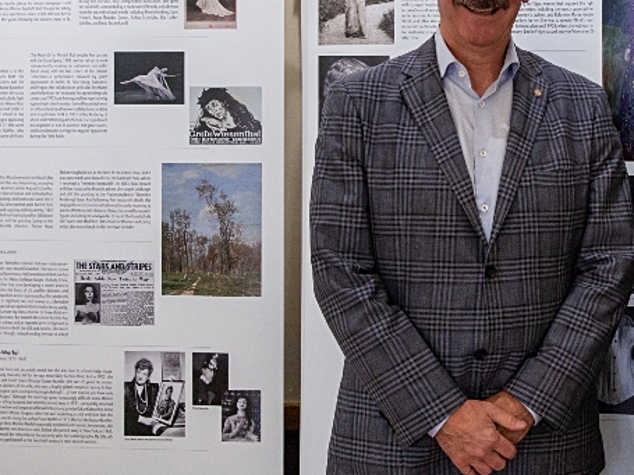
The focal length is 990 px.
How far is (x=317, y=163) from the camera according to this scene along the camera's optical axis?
2.00 meters

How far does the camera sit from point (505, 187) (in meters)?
1.94

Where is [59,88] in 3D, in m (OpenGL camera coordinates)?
(-0.68, 0.39, -2.61)

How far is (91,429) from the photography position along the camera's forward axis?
2.68 meters

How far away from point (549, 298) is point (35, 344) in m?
1.40

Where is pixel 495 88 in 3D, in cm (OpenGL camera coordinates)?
(37, 31, -203)

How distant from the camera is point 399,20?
2467 mm

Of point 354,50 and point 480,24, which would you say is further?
point 354,50

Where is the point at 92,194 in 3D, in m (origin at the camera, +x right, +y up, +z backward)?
(-0.59, 0.12, -2.62)

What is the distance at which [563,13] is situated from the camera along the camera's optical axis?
7.92 feet

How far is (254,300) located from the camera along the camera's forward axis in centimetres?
259

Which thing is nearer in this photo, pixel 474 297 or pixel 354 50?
pixel 474 297

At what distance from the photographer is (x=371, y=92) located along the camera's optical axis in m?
2.02

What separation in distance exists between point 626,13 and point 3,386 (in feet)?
6.15

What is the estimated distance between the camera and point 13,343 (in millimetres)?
2674

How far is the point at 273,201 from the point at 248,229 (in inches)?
3.9

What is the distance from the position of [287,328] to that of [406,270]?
0.94 m

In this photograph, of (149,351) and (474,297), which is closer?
(474,297)

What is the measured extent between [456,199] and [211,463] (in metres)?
1.11

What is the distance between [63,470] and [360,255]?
3.90ft

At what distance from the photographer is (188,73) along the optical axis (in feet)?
8.41
